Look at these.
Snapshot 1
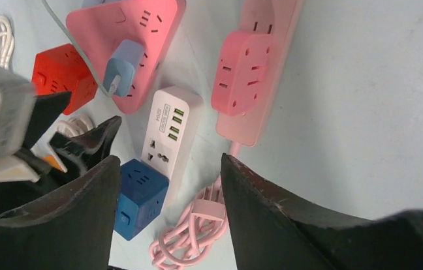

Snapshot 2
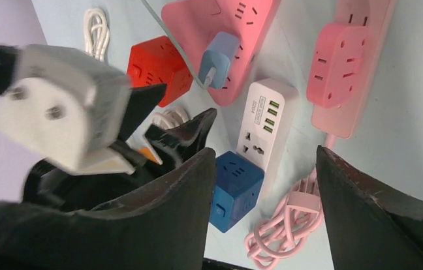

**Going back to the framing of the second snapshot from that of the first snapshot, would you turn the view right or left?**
Left

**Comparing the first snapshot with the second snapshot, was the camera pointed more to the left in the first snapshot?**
No

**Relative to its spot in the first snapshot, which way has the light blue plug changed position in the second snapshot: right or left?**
Right

